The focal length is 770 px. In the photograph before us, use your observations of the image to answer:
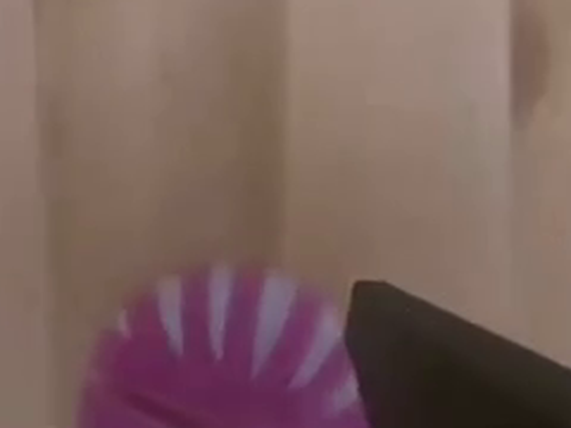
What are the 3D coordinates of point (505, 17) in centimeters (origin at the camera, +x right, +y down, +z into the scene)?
(4.1, -3.8, 15.9)

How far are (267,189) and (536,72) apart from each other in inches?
2.19

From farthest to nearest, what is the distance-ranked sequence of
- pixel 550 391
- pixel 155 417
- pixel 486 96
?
pixel 486 96
pixel 155 417
pixel 550 391

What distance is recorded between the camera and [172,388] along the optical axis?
0.136 metres

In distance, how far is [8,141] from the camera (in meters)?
0.151

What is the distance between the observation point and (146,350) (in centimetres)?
13.8

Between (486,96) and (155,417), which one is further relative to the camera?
(486,96)

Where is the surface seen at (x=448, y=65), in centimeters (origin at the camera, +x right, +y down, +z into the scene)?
(3.0, -2.9, 15.9)

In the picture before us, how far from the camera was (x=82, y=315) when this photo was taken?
0.159 meters

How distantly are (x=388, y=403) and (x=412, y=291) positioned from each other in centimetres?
6.5

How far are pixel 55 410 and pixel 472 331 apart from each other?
0.328 ft

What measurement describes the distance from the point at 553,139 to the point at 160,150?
0.249ft

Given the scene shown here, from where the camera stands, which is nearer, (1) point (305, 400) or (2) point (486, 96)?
(1) point (305, 400)

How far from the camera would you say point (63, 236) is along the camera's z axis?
15.6 centimetres

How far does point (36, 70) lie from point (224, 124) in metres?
0.040

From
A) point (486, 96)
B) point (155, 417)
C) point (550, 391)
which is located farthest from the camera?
point (486, 96)

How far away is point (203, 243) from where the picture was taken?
15.9 centimetres

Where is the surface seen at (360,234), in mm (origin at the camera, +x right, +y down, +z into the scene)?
(14, 4, 162)

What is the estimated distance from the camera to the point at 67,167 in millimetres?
153

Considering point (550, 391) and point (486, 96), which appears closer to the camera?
point (550, 391)

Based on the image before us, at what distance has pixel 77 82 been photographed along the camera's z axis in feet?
0.496

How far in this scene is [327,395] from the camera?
0.138 m

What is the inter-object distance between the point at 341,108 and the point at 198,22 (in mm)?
33
